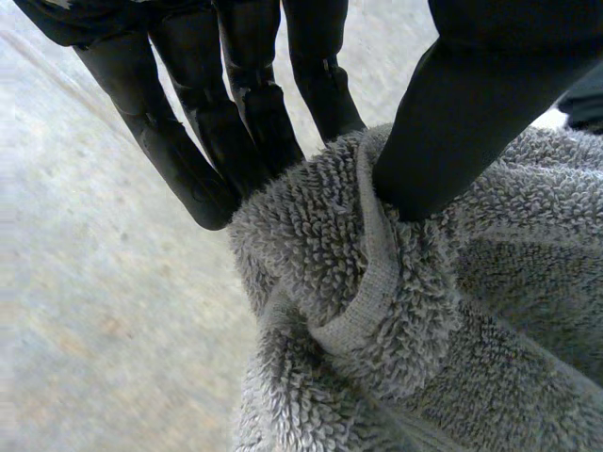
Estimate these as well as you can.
Operator: Less than 100 cm between the lens and the point at <89, 426>?
Robot: Yes.
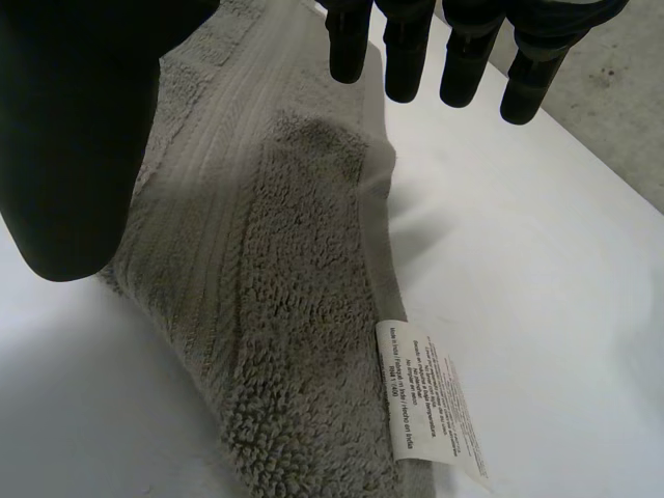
Operator: Less than 69 cm between the lens and the point at <376, 107>?
Robot: Yes.
